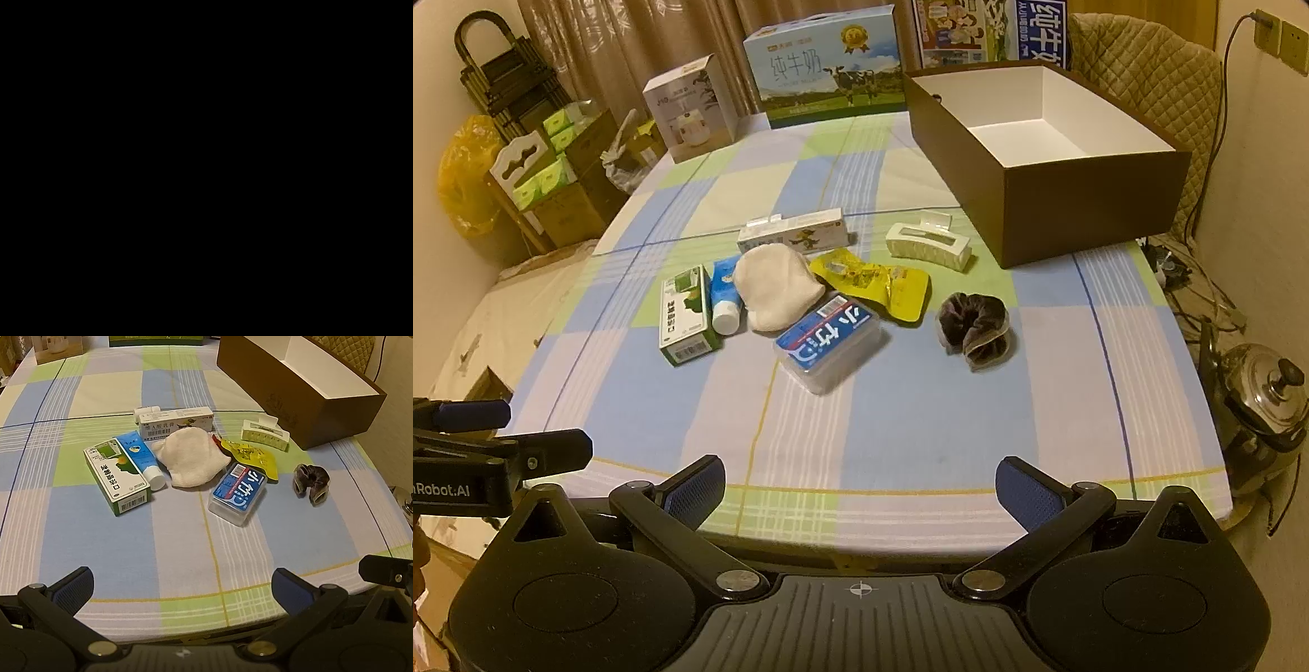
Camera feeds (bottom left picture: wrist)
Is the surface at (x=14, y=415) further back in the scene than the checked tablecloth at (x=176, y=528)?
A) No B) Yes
B) Yes
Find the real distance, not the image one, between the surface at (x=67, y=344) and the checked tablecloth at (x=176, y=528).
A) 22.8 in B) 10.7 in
A) 22.8 in
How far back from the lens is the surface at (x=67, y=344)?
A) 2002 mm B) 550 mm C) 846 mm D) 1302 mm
B) 550 mm
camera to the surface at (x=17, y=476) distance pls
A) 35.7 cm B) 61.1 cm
A) 35.7 cm
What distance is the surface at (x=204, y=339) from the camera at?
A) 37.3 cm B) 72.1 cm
B) 72.1 cm
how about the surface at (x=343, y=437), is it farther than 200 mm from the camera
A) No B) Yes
B) Yes
